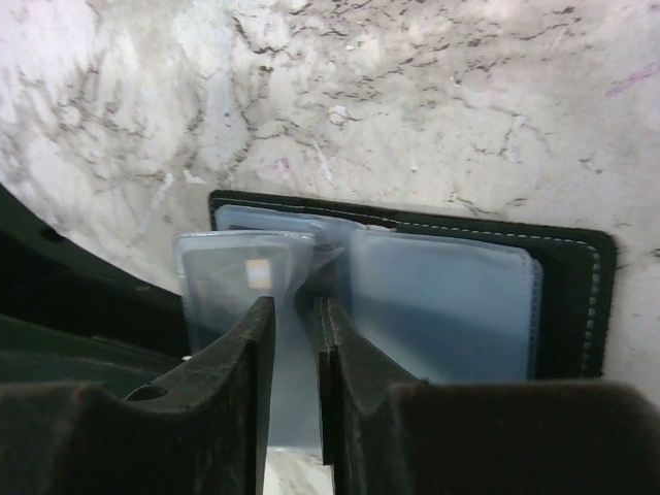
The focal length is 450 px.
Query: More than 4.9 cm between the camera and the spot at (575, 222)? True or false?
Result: True.
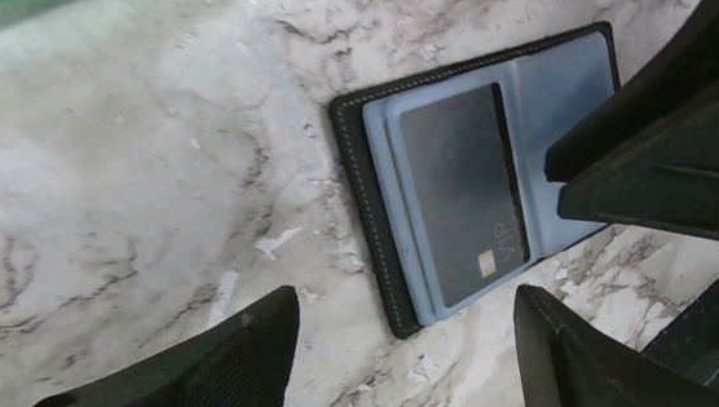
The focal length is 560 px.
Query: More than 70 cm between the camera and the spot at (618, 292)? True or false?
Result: False.
